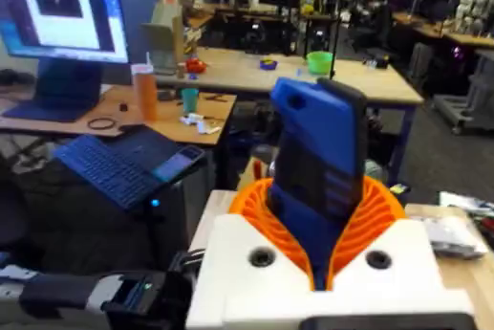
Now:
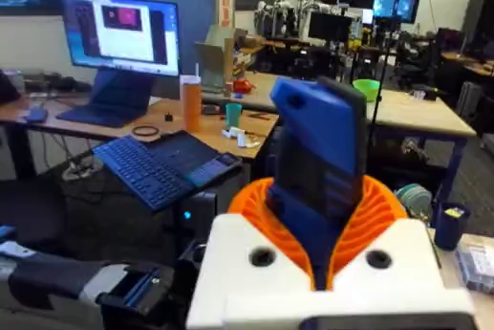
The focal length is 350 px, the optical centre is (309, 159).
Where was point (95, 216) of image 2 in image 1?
[56, 209]
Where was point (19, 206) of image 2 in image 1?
out of view
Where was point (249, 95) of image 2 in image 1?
[204, 74]
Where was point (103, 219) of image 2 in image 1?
[66, 211]
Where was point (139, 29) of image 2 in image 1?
[80, 15]
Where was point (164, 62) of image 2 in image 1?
[111, 50]
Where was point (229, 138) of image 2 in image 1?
[189, 125]
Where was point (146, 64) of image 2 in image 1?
[92, 52]
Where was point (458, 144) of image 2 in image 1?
[408, 112]
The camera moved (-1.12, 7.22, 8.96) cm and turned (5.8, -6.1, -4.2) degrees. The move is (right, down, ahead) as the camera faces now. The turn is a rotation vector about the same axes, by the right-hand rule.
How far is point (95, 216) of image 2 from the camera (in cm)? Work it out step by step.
Same point in image 1: (56, 209)
Lens distortion: small
With the camera's turn undone = (56, 209) rotated by (-5.8, 6.1, 4.2) degrees = (101, 225)
Parallax in y = 225 - 216 = 9 px, too small to triangulate
Depth by eye ≈ 230.5 cm
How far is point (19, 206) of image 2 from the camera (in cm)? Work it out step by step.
Same point in image 1: out of view, so can't triangulate
Depth by eye ≈ 153.7 cm
